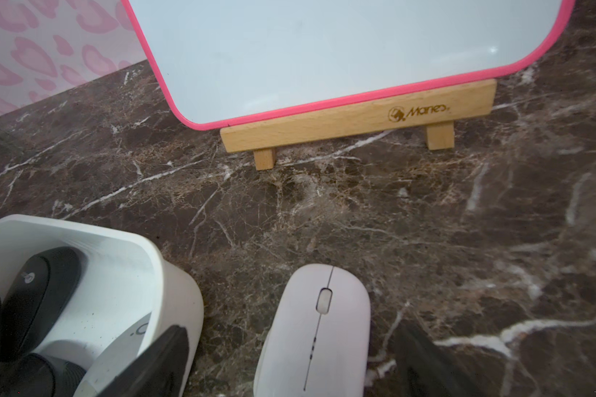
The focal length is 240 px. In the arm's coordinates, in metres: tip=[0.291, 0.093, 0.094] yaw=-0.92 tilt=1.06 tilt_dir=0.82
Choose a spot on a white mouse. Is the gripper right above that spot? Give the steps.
White mouse: pixel (313, 361)
Going straight down, the gripper lands at: (316, 348)
Offset right in the image ≈ -0.002 m
Offset up in the image ≈ -0.006 m
Image right, in the arm's axes = (cos(yaw), sin(yaw)) = (cos(-0.92), sin(-0.92)) = (0.606, -0.796)
Image up, in the arm's axes = (-sin(yaw), cos(yaw)) = (0.796, 0.606)
Move = offset right × image right + offset up × image up = -0.002 × (0.606, -0.796) + (-0.006) × (0.796, 0.606) = (-0.006, -0.002) m
Goal = tip + move = (0.291, 0.093) + (-0.006, -0.002) = (0.285, 0.091) m
Length of the move = √((-0.006)² + (-0.002)²) = 0.006 m
Lined up (within 0.02 m)? 0.006 < 0.02, so yes
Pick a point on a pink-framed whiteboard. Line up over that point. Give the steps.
Pink-framed whiteboard: pixel (257, 51)
Going straight down, the gripper lands at: (316, 348)
Offset right in the image ≈ -0.019 m
Offset up in the image ≈ 0.175 m
Image right, in the arm's axes = (cos(yaw), sin(yaw)) = (cos(-0.92), sin(-0.92)) = (0.606, -0.796)
Image up, in the arm's axes = (-sin(yaw), cos(yaw)) = (0.796, 0.606)
Move = offset right × image right + offset up × image up = -0.019 × (0.606, -0.796) + 0.175 × (0.796, 0.606) = (0.128, 0.121) m
Goal = tip + move = (0.291, 0.093) + (0.128, 0.121) = (0.419, 0.214) m
Length of the move = √(0.128² + 0.121²) = 0.176 m
Lined up to begin with (within 0.02 m)? 0.176 ≥ 0.02, so no
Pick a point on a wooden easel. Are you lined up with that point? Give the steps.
Wooden easel: pixel (431, 108)
Going straight down, the gripper lands at: (316, 348)
Offset right in the image ≈ 0.091 m
Offset up in the image ≈ 0.126 m
Image right, in the arm's axes = (cos(yaw), sin(yaw)) = (cos(-0.92), sin(-0.92)) = (0.606, -0.796)
Image up, in the arm's axes = (-sin(yaw), cos(yaw)) = (0.796, 0.606)
Move = offset right × image right + offset up × image up = 0.091 × (0.606, -0.796) + 0.126 × (0.796, 0.606) = (0.155, 0.004) m
Goal = tip + move = (0.291, 0.093) + (0.155, 0.004) = (0.446, 0.097) m
Length of the move = √(0.155² + 0.004²) = 0.155 m
Lined up (within 0.02 m)? 0.155 ≥ 0.02, so no
